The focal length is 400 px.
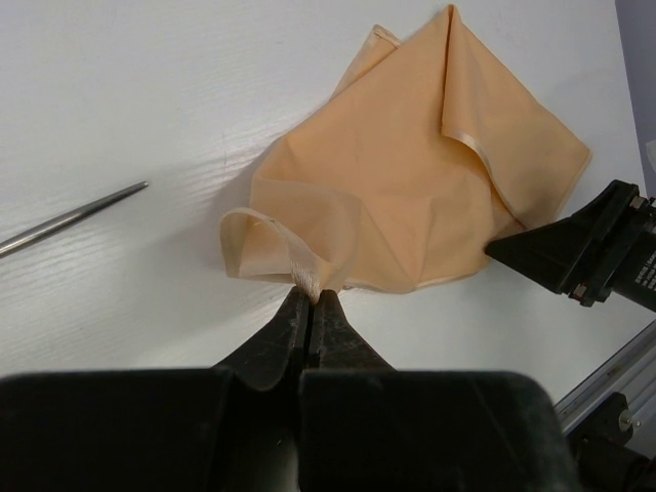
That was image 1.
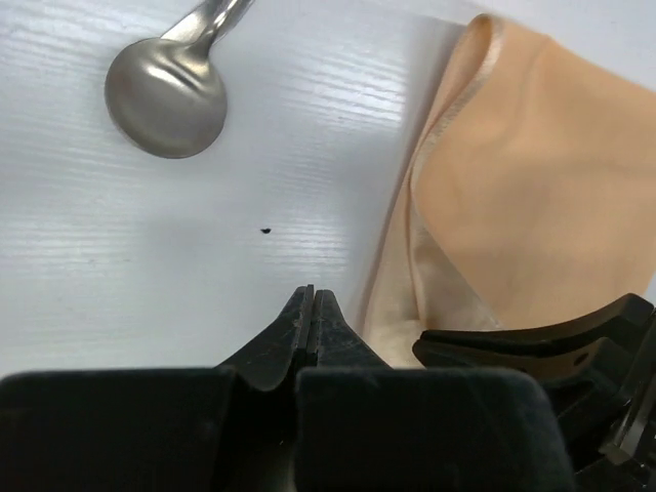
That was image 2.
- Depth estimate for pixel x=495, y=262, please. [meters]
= 0.282
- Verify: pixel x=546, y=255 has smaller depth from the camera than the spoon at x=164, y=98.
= No
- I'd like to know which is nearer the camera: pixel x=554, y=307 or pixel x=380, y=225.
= pixel x=380, y=225
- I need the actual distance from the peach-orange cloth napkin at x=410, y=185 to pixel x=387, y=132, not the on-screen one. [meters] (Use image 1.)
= 0.050
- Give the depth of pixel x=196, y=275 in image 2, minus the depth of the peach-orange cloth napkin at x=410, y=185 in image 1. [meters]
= -0.144
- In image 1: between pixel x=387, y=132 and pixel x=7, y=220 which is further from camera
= pixel x=387, y=132
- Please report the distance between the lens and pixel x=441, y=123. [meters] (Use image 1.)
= 0.376
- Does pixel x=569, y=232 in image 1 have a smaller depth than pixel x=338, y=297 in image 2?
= No
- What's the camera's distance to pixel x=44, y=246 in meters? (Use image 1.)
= 0.248
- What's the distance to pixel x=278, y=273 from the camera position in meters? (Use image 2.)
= 0.232
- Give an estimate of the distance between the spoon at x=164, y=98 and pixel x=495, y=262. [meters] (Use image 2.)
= 0.230
